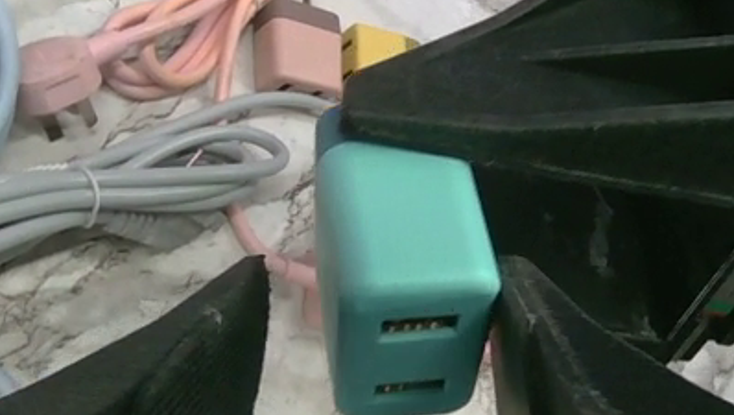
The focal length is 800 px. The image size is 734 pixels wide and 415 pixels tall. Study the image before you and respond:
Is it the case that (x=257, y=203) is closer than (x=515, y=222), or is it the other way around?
(x=515, y=222)

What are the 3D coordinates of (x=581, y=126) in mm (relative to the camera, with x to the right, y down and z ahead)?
(37, -14, 134)

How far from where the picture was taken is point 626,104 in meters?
0.147

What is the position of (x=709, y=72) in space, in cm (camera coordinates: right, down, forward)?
(6.6, -2.6, 14.9)

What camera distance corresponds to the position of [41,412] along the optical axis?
7.9 cm

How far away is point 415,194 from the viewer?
13.3 cm

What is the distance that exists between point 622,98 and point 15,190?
212 millimetres

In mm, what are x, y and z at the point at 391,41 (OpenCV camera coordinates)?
(14, -92, 441)

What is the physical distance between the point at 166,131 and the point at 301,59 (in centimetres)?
8.6

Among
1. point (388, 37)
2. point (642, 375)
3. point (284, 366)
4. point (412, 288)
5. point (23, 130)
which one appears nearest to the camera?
point (642, 375)

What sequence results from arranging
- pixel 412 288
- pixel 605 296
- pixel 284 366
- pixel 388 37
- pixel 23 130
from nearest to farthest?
pixel 412 288 → pixel 605 296 → pixel 23 130 → pixel 284 366 → pixel 388 37

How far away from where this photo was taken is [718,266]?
0.161m

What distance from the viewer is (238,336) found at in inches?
4.85

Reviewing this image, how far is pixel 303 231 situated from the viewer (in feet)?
1.324

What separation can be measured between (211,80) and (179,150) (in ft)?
0.220

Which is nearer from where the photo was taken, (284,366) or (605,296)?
(605,296)

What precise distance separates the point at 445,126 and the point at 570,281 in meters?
0.065

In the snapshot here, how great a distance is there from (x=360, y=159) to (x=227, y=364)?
0.042 meters

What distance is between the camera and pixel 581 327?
0.105 meters

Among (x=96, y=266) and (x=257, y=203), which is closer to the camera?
(x=96, y=266)

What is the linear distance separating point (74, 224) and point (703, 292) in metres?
0.221

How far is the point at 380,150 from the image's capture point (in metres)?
0.139

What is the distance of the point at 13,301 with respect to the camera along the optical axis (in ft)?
1.036
